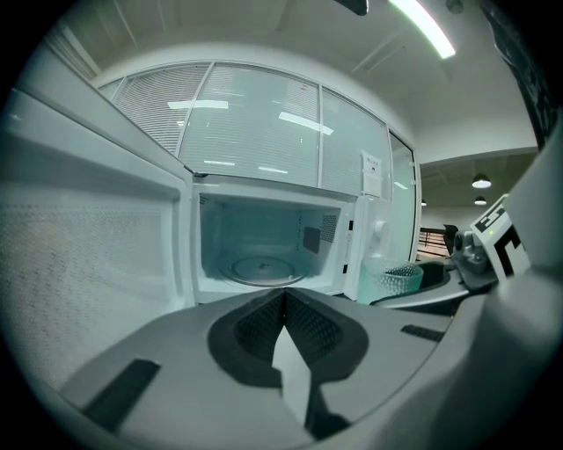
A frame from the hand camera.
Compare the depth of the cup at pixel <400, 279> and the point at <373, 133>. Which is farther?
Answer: The point at <373, 133>
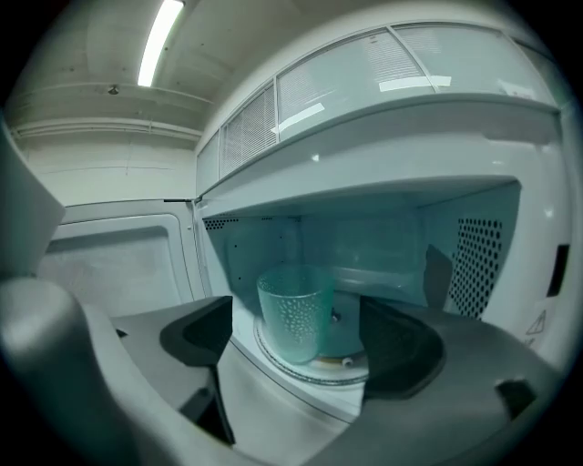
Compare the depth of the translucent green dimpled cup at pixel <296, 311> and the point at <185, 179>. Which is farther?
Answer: The point at <185, 179>
